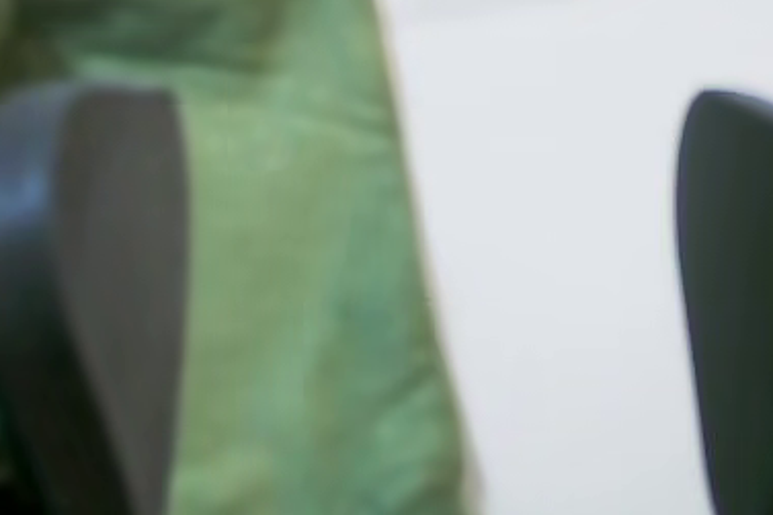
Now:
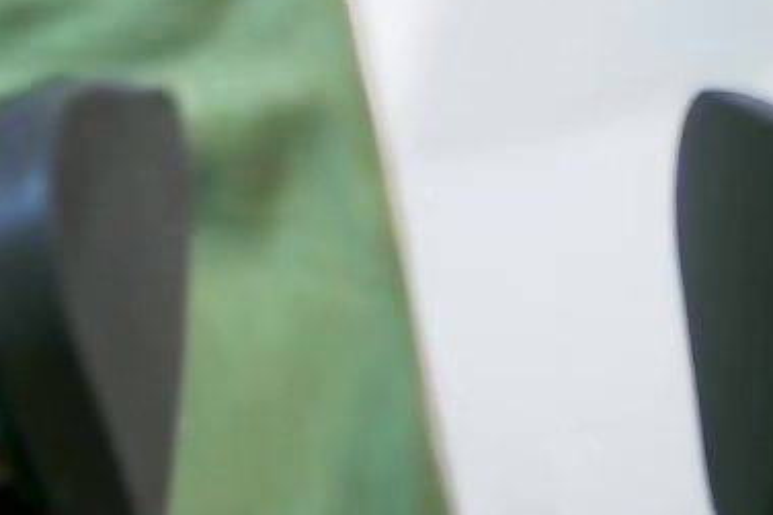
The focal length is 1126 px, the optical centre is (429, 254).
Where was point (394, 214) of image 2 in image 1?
[384, 66]
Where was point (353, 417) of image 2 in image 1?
[344, 256]
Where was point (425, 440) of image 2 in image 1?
[413, 281]
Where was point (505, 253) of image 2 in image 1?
[491, 108]
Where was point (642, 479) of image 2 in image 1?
[622, 328]
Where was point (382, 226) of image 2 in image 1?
[373, 76]
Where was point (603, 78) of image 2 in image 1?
out of view
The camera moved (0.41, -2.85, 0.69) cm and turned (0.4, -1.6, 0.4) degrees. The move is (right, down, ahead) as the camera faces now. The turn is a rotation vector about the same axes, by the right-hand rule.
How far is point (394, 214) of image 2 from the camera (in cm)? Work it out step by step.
Same point in image 1: (384, 66)
Lens distortion: small
With the camera's turn undone = (384, 66) rotated by (-0.4, 1.6, -0.4) degrees = (414, 74)
Shift in y = 74 − 214 = -140 px
Pixels from centre = 74 − 254 = -180 px
Depth = (focal length × move down − pixels from centre × move ahead) / shift = (1126 × (-2.85) − (-180) × 0.69) / (-140) = (-3209.1 − (-124.2)) / (-140) = -3084.9 / (-140) = 22.0 cm
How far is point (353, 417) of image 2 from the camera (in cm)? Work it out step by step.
Same point in image 1: (344, 256)
Lens distortion: small
With the camera's turn undone = (344, 256) rotated by (-0.4, 1.6, -0.4) degrees = (376, 264)
Shift in y = 264 − 417 = -153 px
Pixels from centre = 264 − 254 = 10 px
Depth = (focal length × move down − pixels from centre × move ahead) / shift = (1126 × (-2.85) − 10 × 0.69) / (-153) = (-3209.1 − 6.9) / (-153) = -3216 / (-153) = 21.0 cm
